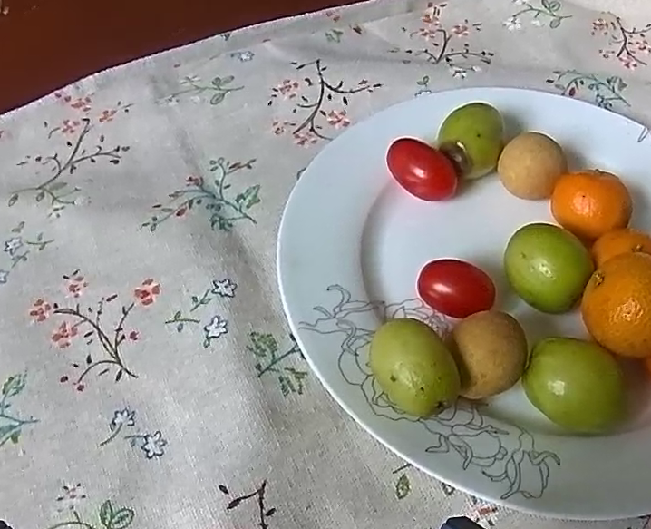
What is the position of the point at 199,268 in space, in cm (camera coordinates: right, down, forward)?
(-4.8, 0.1, 25.9)

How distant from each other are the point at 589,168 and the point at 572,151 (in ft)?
0.04

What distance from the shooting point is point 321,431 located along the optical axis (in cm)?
21.4

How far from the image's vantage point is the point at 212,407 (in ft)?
0.72

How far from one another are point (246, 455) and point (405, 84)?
0.655 ft

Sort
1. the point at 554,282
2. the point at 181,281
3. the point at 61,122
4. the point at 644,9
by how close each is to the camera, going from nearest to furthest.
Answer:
1. the point at 554,282
2. the point at 181,281
3. the point at 61,122
4. the point at 644,9

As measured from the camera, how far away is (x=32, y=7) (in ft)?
0.98

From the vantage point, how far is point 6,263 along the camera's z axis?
0.891ft

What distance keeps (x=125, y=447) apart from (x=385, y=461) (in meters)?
0.09

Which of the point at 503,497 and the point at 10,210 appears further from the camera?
the point at 10,210

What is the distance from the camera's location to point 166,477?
0.676 feet

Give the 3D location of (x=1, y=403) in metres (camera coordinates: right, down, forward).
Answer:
(-0.119, 0.049, 0.225)

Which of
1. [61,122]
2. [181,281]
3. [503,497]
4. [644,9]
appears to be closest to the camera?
[503,497]

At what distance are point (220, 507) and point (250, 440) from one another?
0.079 feet

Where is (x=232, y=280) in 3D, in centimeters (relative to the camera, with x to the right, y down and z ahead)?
(-3.5, 0.6, 25.5)

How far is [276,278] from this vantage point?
25.8 cm

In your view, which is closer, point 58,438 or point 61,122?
point 58,438

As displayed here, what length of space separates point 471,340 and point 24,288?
0.587ft

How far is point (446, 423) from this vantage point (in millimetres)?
203

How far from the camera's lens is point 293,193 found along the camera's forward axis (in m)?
0.27

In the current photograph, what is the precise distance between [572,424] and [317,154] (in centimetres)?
15.0

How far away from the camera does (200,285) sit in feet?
0.83

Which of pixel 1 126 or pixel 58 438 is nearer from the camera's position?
pixel 58 438
